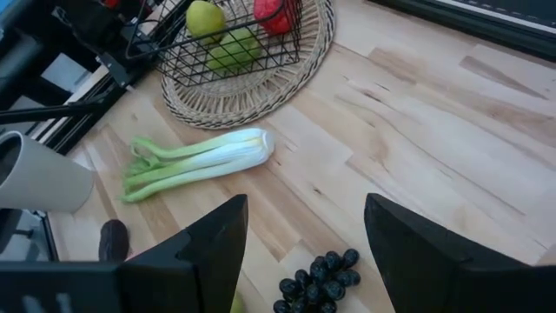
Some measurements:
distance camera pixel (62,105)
609 mm.
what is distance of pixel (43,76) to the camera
884 mm.
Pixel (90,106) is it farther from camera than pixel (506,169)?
Yes.
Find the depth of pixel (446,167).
333 mm.
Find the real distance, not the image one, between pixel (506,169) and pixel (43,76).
1190 mm.
